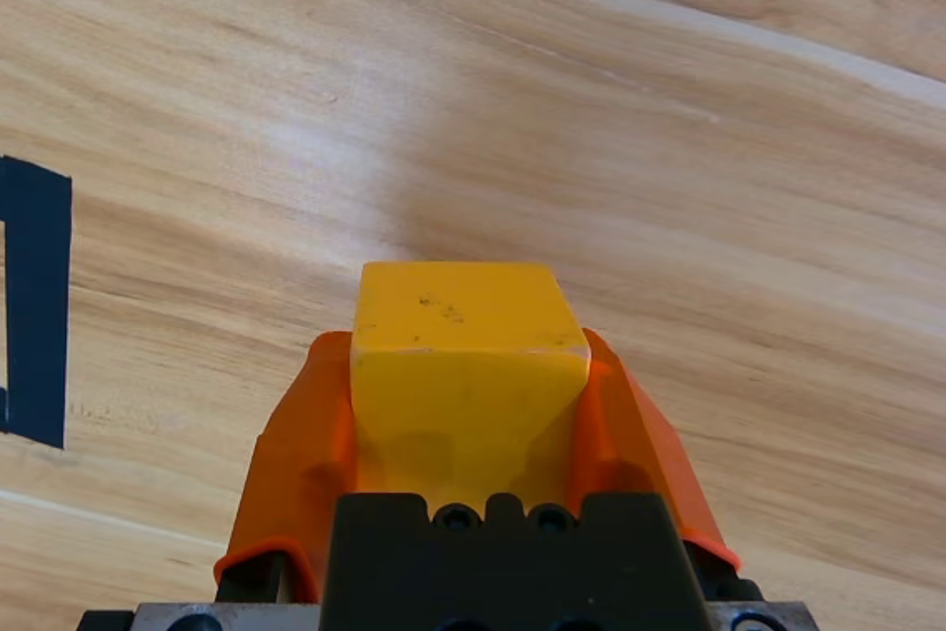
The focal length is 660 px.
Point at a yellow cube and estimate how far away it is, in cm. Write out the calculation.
Location: (468, 350)
Endpoints: (352, 387), (583, 387)
Span in pixels = 583 − 352 = 231 px
Real span ≈ 4.2 cm
Depth = focal length × real span / span in pixels = 660 × 4.2 / 231 = 12.0 cm
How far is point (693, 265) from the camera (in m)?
0.188
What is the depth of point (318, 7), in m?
0.163
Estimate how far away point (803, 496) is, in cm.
22.3
